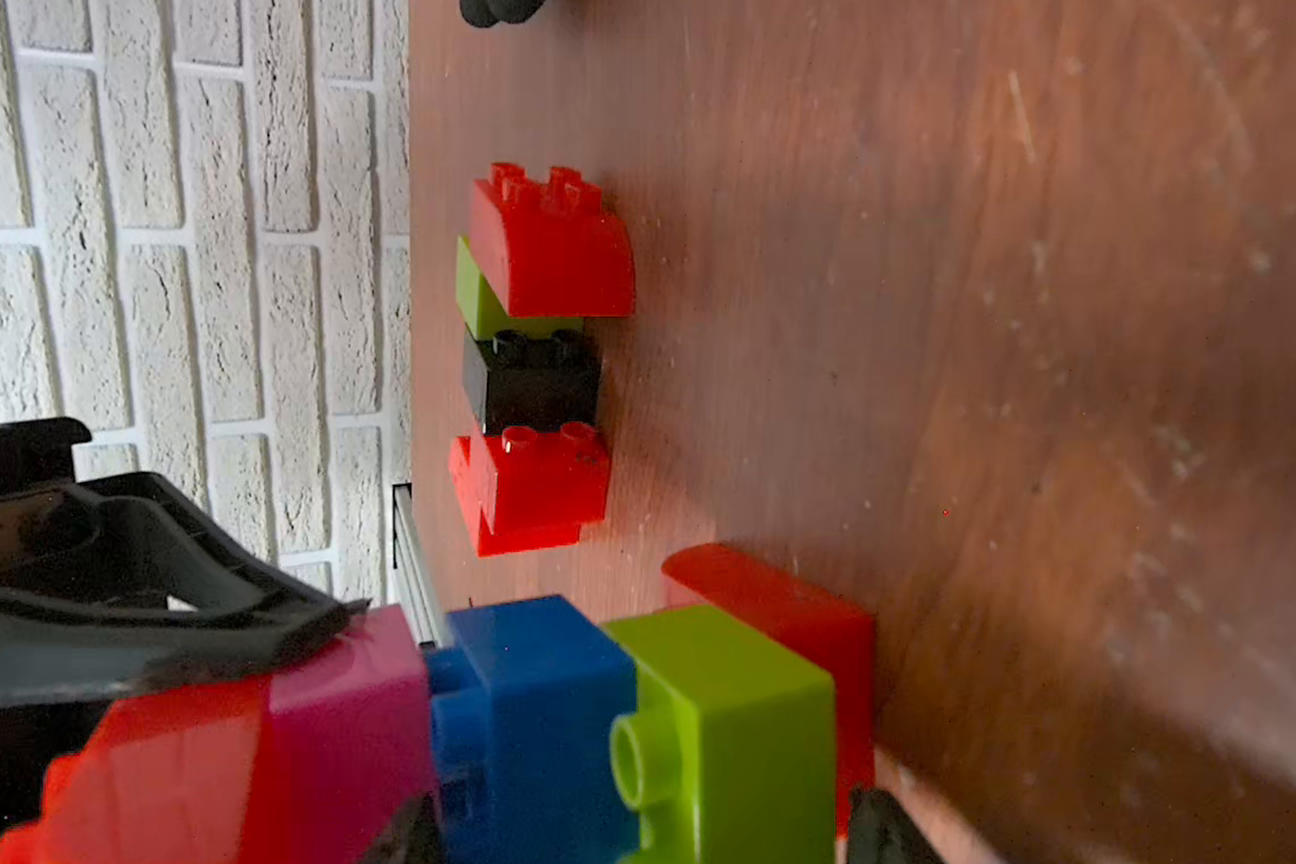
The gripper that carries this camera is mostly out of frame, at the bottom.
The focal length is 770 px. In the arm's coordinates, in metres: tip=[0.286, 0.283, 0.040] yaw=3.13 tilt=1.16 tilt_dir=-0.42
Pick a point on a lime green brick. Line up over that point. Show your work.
Lime green brick: pixel (727, 743)
Going straight down, the gripper lands at: (659, 838)
Offset right in the image ≈ 0.009 m
Offset up in the image ≈ 0.015 m
Image right, in the arm's axes = (cos(yaw), sin(yaw)) = (cos(3.13), sin(3.13)) = (-1.000, 0.012)
Image up, in the arm's axes = (-sin(yaw), cos(yaw)) = (-0.012, -1.000)
Move = offset right · image right + offset up · image up = 0.009 · (-1.000, 0.012) + 0.015 · (-0.012, -1.000) = (-0.009, -0.015) m
Goal = tip + move = (0.286, 0.283) + (-0.009, -0.015) = (0.277, 0.268) m
Distance to move = √((-0.009)² + (-0.015)²) = 0.017 m
Lined up to begin with (within 0.02 m)? 0.017 < 0.02, so yes
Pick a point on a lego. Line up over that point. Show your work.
Lego: pixel (536, 681)
Going straight down, the gripper lands at: (659, 838)
Offset right in the image ≈ -0.008 m
Offset up in the image ≈ 0.018 m
Image right, in the arm's axes = (cos(yaw), sin(yaw)) = (cos(3.13), sin(3.13)) = (-1.000, 0.012)
Image up, in the arm's axes = (-sin(yaw), cos(yaw)) = (-0.012, -1.000)
Move = offset right · image right + offset up · image up = -0.008 · (-1.000, 0.012) + 0.018 · (-0.012, -1.000) = (0.008, -0.018) m
Goal = tip + move = (0.286, 0.283) + (0.008, -0.018) = (0.294, 0.265) m
Distance to move = √(0.008² + (-0.018)²) = 0.01970 m
Lined up to begin with (within 0.02 m)? 0.01970 < 0.02, so yes
